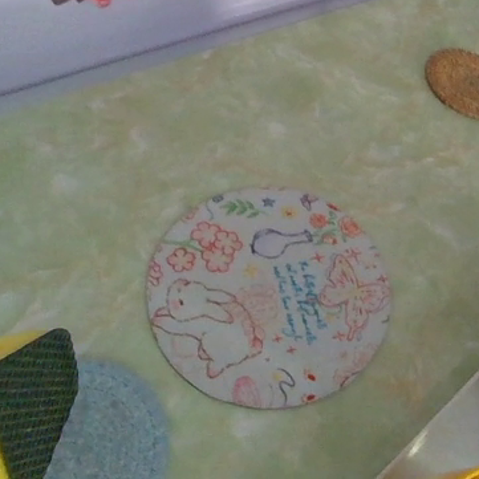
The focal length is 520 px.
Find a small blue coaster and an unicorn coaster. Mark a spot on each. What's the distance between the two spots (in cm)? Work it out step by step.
Small blue coaster: pixel (113, 441), depth ~ 30.4 cm
Unicorn coaster: pixel (270, 295), depth ~ 38.5 cm
Difference across the image ~ 10.8 cm
Depth difference = 38.5 - 30.4 = 8.1 cm
Distance = sqrt(difference across the image**2 + depth difference**2) = sqrt(10.8**2 + 8.1**2) = 13.5 cm
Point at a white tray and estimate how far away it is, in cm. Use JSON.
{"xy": [458, 441], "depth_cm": 35.6}
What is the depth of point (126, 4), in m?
0.464
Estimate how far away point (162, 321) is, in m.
0.353
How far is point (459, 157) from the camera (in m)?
0.524
